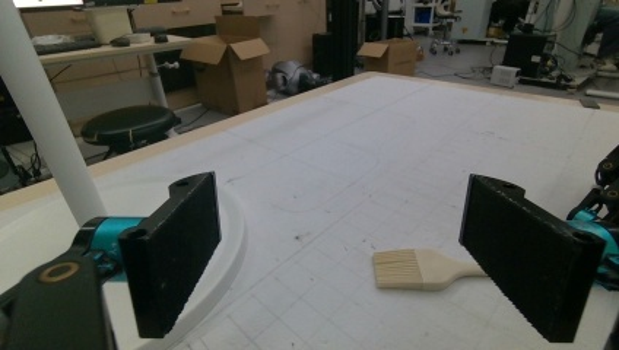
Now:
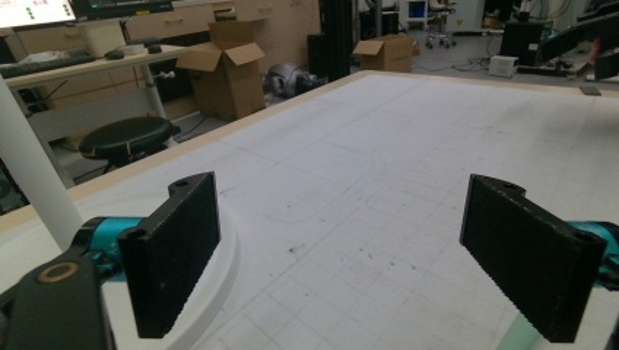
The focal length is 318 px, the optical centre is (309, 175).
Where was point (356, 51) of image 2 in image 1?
[361, 53]
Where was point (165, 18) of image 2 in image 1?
[172, 8]
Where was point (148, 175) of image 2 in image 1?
[156, 161]
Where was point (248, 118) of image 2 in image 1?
[255, 111]
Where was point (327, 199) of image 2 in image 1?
[332, 192]
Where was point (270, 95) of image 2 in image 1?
[273, 91]
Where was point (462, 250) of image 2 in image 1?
[461, 247]
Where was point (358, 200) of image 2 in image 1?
[362, 194]
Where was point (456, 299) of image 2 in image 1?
[453, 290]
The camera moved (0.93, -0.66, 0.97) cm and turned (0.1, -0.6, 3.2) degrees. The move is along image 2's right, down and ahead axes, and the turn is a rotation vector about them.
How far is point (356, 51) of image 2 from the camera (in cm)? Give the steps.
In image 1: (361, 53)
Lens distortion: small
Without the rotation = (361, 53) rotated by (-0.1, 0.6, -3.2) degrees = (357, 51)
Shift in x = 357 - 356 = 1 px, too small to triangulate
Depth by eye ≈ 300.5 cm
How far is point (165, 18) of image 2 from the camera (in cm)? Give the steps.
In image 1: (172, 8)
Lens distortion: small
Without the rotation = (172, 8) rotated by (-0.1, 0.6, -3.2) degrees = (167, 17)
Shift in x = 167 - 165 = 2 px, too small to triangulate
Depth by eye ≈ 244.3 cm
